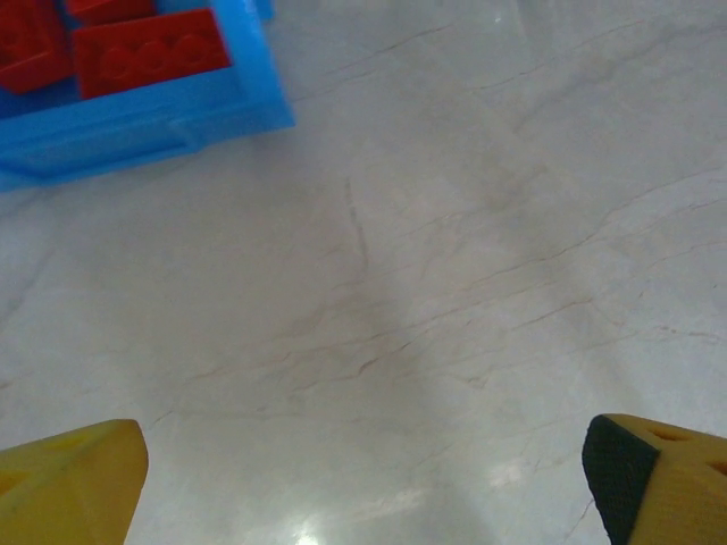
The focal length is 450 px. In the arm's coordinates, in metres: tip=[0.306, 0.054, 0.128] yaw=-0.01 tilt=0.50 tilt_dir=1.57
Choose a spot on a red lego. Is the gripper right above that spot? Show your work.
Red lego: at (155, 50)
Spot straight below the gripper: (364, 360)
Error right in the picture ≈ -0.088 m
Error up in the picture ≈ 0.135 m
Picture right, in the arm's axes = (cos(yaw), sin(yaw)) = (cos(-0.01), sin(-0.01)) = (1.000, -0.010)
Picture up, in the arm's axes = (-sin(yaw), cos(yaw)) = (0.010, 1.000)
Move = error right × picture right + error up × picture up = -0.088 × (1.000, -0.010) + 0.135 × (0.010, 1.000) = (-0.087, 0.136) m
New position = tip + move = (0.306, 0.054) + (-0.087, 0.136) = (0.219, 0.190) m
Length of the move = √((-0.087)² + 0.136²) = 0.161 m
Lined up (within 0.02 m)? 0.161 ≥ 0.02, so no
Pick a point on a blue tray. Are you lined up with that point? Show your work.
Blue tray: at (59, 136)
Spot straight below the gripper: (364, 360)
Error right in the picture ≈ -0.108 m
Error up in the picture ≈ 0.088 m
Picture right, in the arm's axes = (cos(yaw), sin(yaw)) = (cos(-0.01), sin(-0.01)) = (1.000, -0.010)
Picture up, in the arm's axes = (-sin(yaw), cos(yaw)) = (0.010, 1.000)
Move = error right × picture right + error up × picture up = -0.108 × (1.000, -0.010) + 0.088 × (0.010, 1.000) = (-0.107, 0.089) m
New position = tip + move = (0.306, 0.054) + (-0.107, 0.089) = (0.199, 0.143) m
Length of the move = √((-0.107)² + 0.089²) = 0.139 m
Lined up (within 0.02 m)? 0.139 ≥ 0.02, so no
